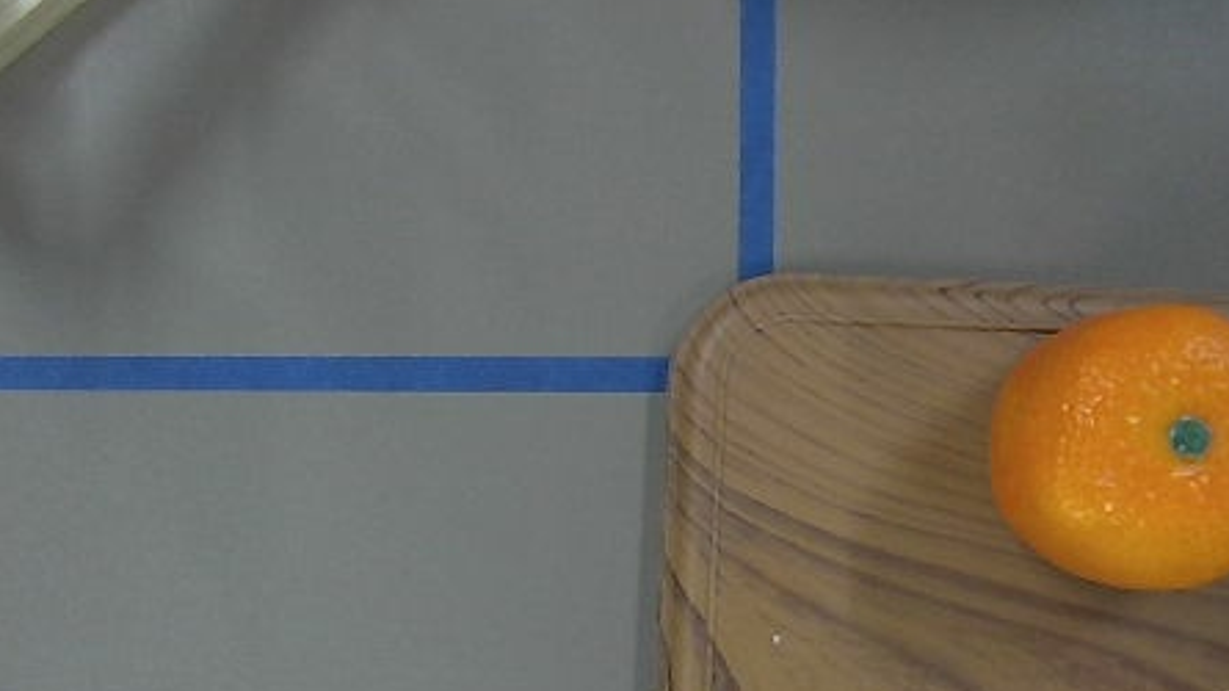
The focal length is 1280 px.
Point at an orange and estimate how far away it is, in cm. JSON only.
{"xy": [1153, 443], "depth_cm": 29.5}
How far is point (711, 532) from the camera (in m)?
0.353
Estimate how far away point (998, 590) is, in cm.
34.5
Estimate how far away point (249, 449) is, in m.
0.369
